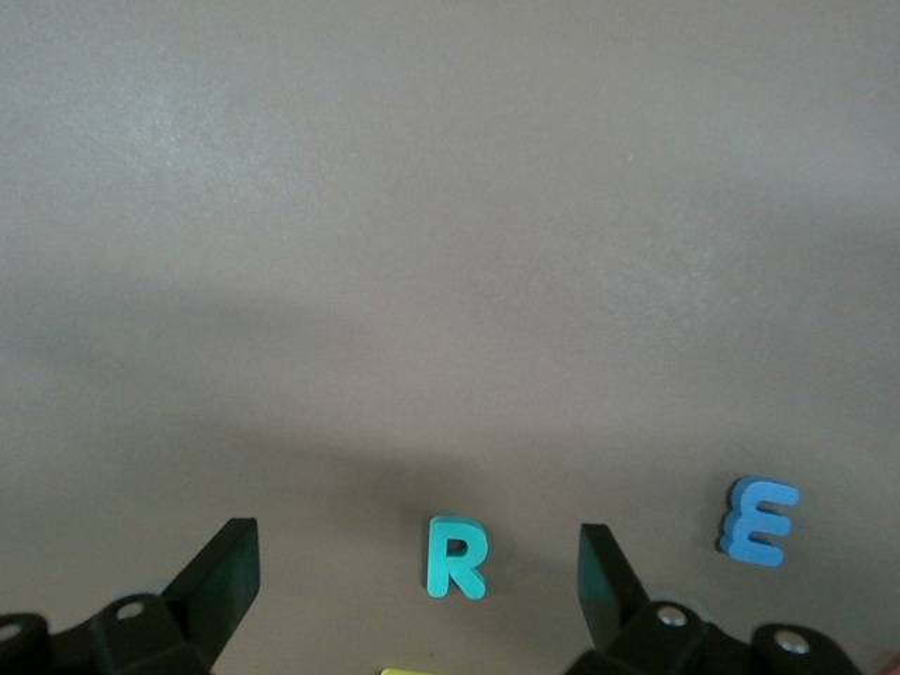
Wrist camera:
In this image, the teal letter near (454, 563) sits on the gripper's right.
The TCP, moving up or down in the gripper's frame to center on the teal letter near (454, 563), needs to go 4 centimeters down.
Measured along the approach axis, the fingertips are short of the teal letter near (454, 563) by 6 centimeters.
